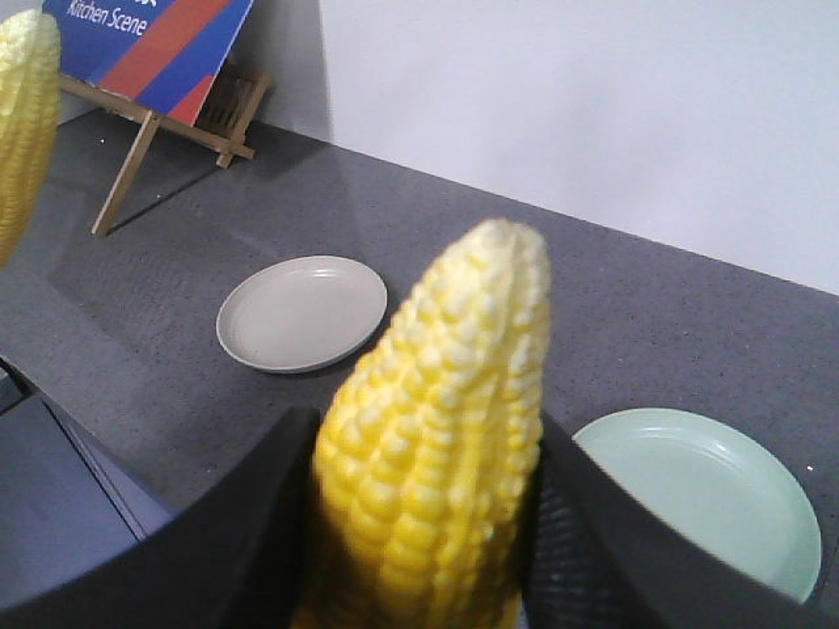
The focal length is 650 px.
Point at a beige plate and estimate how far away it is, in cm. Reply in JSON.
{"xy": [302, 312], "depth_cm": 80.8}
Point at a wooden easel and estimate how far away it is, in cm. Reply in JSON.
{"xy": [129, 173], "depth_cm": 99.1}
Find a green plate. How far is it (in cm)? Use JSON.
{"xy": [708, 498], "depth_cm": 55.2}
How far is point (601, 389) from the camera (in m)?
0.66
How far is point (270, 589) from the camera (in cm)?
8.1
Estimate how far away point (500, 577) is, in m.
0.10
